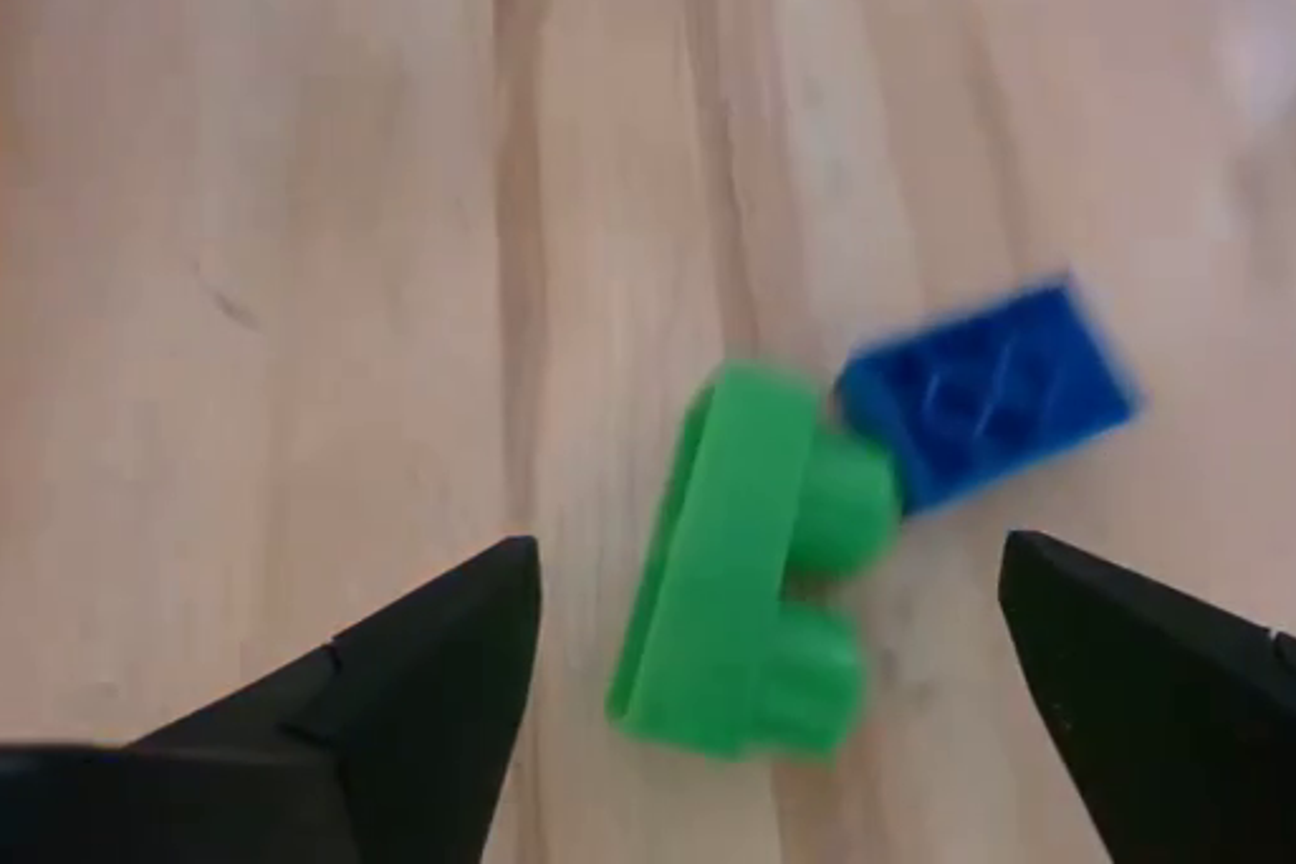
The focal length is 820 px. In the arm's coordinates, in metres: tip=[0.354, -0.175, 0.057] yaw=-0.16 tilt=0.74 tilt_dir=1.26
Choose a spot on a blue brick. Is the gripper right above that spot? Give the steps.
Blue brick: pixel (986, 390)
Going straight down, the gripper lands at: (724, 602)
Gap right in the image ~ 0.057 m
Gap up in the image ~ 0.045 m
Image right, in the arm's axes = (cos(yaw), sin(yaw)) = (cos(-0.16), sin(-0.16)) = (0.987, -0.159)
Image up, in the arm's axes = (-sin(yaw), cos(yaw)) = (0.159, 0.987)
Move = gap right * image right + gap up * image up = 0.057 * (0.987, -0.159) + 0.045 * (0.159, 0.987) = (0.063, 0.035) m
Target = tip + move = (0.354, -0.175) + (0.063, 0.035) = (0.417, -0.140) m
Distance to move = sqrt(0.063**2 + 0.035**2) = 0.072 m
Lined up (within 0.02 m)? 0.072 >= 0.02, so no
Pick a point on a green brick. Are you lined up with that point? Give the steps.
Green brick: pixel (756, 569)
Going straight down, the gripper lands at: (724, 602)
Gap right in the image ~ 0.006 m
Gap up in the image ~ 0.006 m
Image right, in the arm's axes = (cos(yaw), sin(yaw)) = (cos(-0.16), sin(-0.16)) = (0.987, -0.159)
Image up, in the arm's axes = (-sin(yaw), cos(yaw)) = (0.159, 0.987)
Move = gap right * image right + gap up * image up = 0.006 * (0.987, -0.159) + 0.006 * (0.159, 0.987) = (0.007, 0.005) m
Target = tip + move = (0.354, -0.175) + (0.007, 0.005) = (0.361, -0.170) m
Distance to move = sqrt(0.007**2 + 0.005**2) = 0.009 m
Lined up (within 0.02 m)? 0.009 < 0.02, so yes
